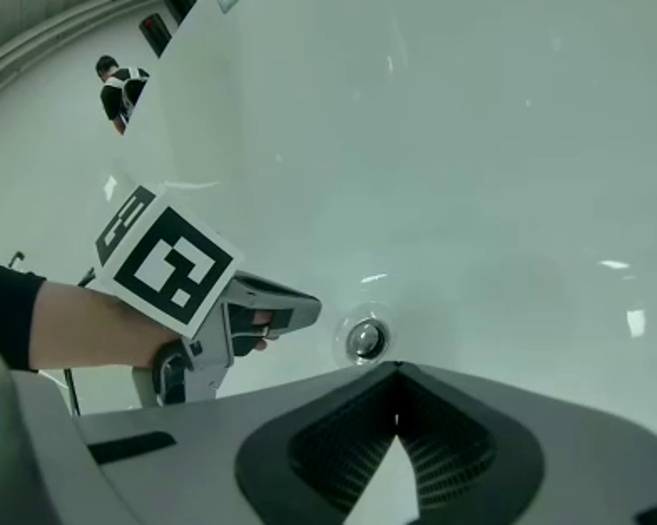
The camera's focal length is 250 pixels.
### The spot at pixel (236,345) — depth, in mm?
228 mm.

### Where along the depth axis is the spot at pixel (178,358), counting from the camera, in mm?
182 mm.

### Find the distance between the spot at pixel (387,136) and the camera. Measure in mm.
272 mm.

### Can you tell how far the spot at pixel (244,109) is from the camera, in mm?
322 mm.

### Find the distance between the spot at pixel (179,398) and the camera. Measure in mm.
193 mm.

